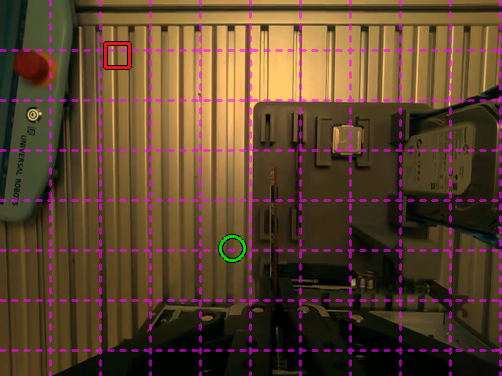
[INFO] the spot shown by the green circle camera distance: 37.8cm.
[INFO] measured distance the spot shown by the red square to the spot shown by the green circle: 27.0cm.
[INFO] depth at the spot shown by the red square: 36.8cm.
